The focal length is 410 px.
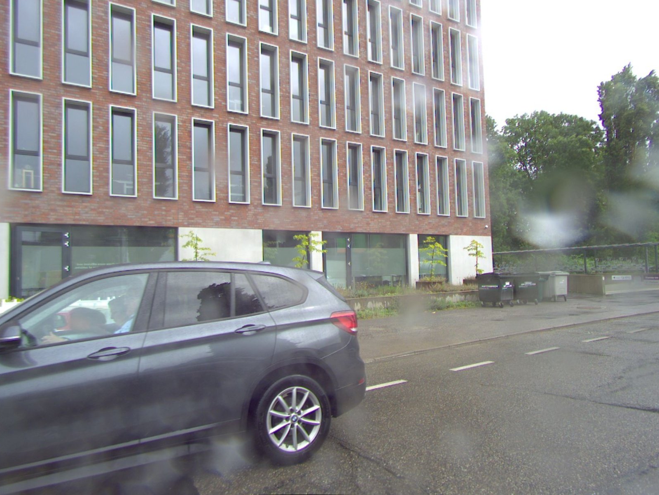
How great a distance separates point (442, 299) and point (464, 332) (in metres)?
6.83

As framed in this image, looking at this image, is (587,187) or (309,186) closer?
(309,186)

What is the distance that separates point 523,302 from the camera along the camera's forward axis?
17.2 metres

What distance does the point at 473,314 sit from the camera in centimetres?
1311

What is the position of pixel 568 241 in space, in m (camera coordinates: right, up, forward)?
(29.72, 0.65, 52.41)

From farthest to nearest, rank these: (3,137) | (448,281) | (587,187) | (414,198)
1. (587,187)
2. (414,198)
3. (448,281)
4. (3,137)

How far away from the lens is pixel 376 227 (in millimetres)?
18850

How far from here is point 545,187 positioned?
5397cm

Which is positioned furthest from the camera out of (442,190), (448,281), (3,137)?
(442,190)

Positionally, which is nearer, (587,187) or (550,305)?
(550,305)

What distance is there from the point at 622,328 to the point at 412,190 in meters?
11.5

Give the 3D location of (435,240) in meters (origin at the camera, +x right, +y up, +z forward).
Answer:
(4.55, 0.29, 17.76)

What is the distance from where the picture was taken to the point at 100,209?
12.8m

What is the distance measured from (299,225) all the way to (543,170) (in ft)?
173

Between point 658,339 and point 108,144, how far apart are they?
15.3 m

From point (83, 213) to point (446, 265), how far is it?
16488 mm

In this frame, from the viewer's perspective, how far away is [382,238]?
2730 centimetres

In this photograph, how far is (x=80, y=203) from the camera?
41.2ft

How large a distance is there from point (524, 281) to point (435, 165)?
6.96 m

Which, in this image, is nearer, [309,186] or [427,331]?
[427,331]

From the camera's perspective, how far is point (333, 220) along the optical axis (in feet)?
57.5

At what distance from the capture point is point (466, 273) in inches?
856

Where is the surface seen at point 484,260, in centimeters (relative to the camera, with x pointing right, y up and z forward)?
(835, -66, 2251)
